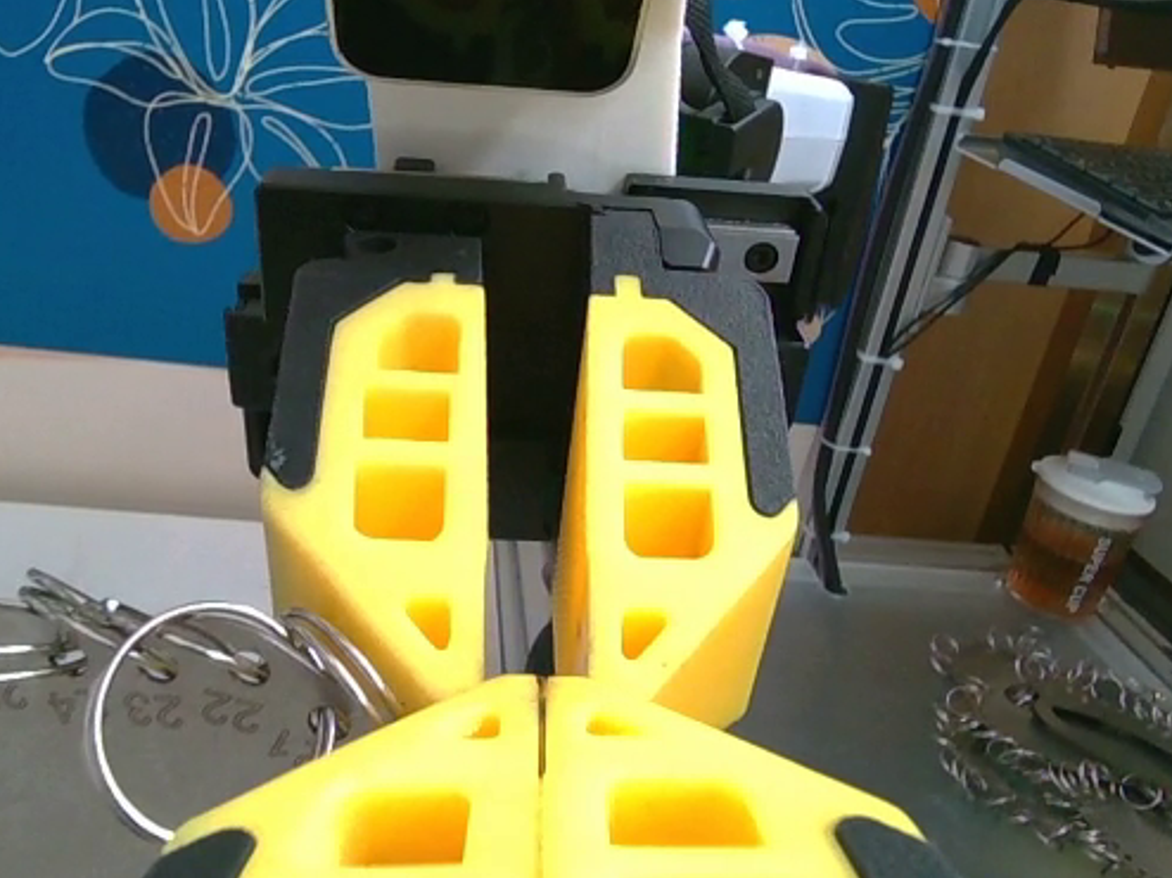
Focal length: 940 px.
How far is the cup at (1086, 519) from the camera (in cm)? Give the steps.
Physical size: about 14.3 cm
Edges: (1062, 616), (1101, 460)
Size in the image = sqrt((1101 - 1062)^2 + (616 - 460)^2) = 161 px
Depth = focal length * physical size / size in the image = 940 * 14.3 / 161 = 83.5 cm
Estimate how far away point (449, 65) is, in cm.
13.3
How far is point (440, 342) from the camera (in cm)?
12.9
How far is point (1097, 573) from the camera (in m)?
0.798
